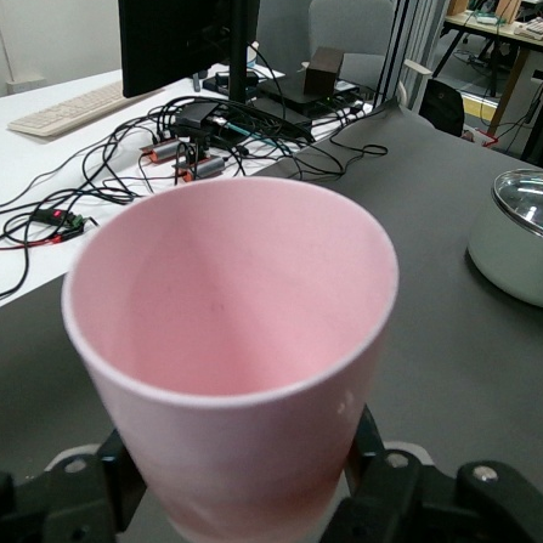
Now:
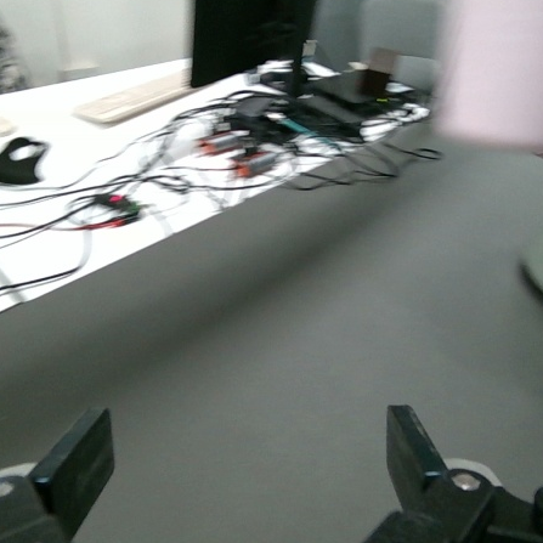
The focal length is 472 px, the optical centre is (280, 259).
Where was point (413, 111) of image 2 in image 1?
[361, 108]
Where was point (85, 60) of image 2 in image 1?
[30, 72]
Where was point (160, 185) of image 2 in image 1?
[103, 197]
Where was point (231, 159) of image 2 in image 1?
[176, 167]
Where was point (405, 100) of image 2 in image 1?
[353, 97]
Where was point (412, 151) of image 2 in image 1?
[358, 147]
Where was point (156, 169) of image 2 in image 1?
[98, 181]
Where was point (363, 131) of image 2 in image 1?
[313, 131]
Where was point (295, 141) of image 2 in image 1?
[242, 144]
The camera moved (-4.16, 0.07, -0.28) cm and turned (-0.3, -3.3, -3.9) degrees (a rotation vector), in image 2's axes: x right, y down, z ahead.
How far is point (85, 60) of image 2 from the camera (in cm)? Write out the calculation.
Same point in image 1: (30, 72)
Lens distortion: small
Corrected for the turn = (30, 72) rotated by (0.3, 3.3, 3.9) degrees = (76, 59)
Disparity in x = 76 - 85 = -9 px, too small to triangulate
Depth by eye: about 223.1 cm
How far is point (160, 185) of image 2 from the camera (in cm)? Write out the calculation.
Same point in image 1: (103, 197)
Lens distortion: small
Corrected for the turn = (103, 197) rotated by (0.3, 3.3, 3.9) degrees = (138, 185)
Disparity in x = 138 - 160 = -22 px
Pixels from centre = 138 - 280 = -142 px
Depth = (focal length * move right - pixels from centre * move ahead) / disparity = (472 * (-4.16) - (-142) * (-0.28)) / (-22) = (-1963.52 - 39.76) / (-22) = -2003.28 / (-22) = 91.1 cm
